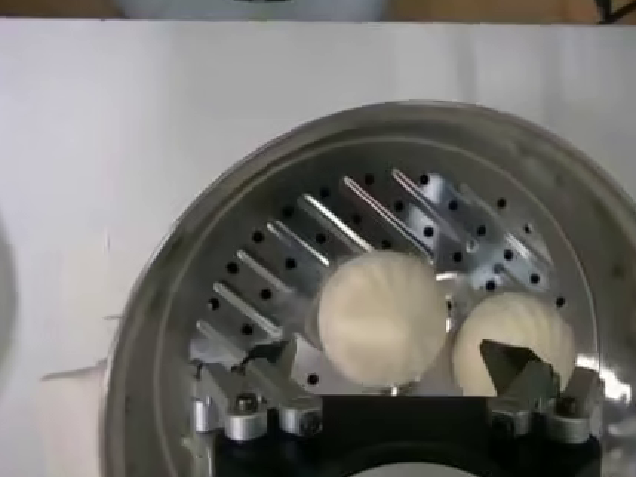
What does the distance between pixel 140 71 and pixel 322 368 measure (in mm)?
294

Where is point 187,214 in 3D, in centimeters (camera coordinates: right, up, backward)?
(-5.4, 1.0, -20.9)

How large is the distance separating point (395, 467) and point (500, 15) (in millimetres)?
1341

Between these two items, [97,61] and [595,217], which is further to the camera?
[97,61]

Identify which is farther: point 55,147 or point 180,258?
point 55,147

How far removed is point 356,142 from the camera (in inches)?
11.33

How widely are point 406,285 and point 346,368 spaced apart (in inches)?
2.16

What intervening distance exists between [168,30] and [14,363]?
30.1 centimetres

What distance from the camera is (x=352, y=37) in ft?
1.468

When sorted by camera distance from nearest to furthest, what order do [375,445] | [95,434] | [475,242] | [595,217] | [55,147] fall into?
[375,445], [95,434], [595,217], [475,242], [55,147]

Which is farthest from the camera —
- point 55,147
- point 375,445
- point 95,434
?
point 55,147

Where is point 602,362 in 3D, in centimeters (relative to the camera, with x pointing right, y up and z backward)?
(18.7, -8.1, -30.0)

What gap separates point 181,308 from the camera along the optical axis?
27.8 centimetres

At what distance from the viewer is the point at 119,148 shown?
42.0 centimetres

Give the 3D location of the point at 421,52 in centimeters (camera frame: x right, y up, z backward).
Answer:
(10.1, 17.9, -45.7)

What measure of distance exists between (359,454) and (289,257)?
0.531 feet

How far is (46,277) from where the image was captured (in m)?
0.416

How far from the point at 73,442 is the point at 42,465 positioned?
0.239m

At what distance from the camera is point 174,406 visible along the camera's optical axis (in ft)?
0.914

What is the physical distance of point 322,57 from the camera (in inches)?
17.43

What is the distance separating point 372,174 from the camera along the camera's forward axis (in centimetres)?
29.1

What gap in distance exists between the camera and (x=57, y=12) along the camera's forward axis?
111.7cm

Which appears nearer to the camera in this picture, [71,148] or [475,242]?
[475,242]
